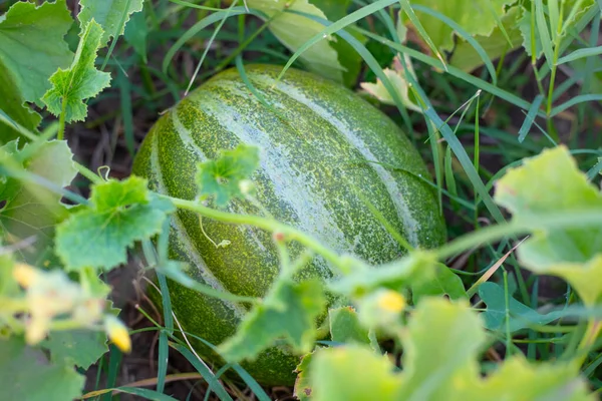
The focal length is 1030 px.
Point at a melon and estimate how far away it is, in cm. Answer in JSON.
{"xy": [290, 188], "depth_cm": 69.3}
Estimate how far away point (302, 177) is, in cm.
69.8
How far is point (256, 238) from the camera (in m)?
0.686
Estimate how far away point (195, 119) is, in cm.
73.1
